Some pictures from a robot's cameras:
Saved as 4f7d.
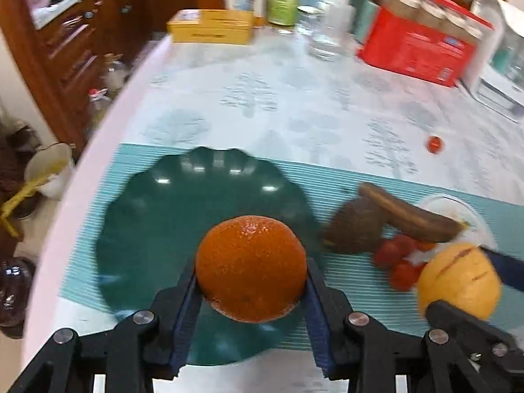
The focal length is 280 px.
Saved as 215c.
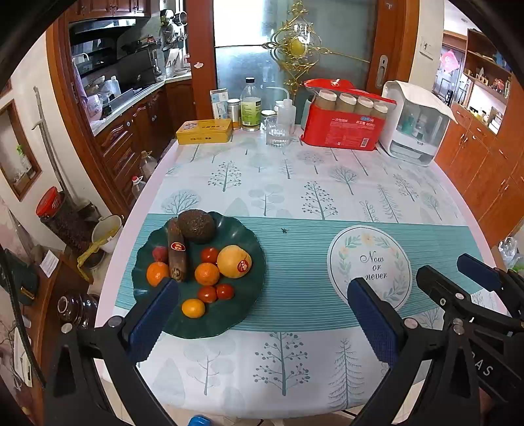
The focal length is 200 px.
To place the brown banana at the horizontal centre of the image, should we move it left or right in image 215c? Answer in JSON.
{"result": "right"}

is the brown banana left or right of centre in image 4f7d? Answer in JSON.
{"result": "right"}

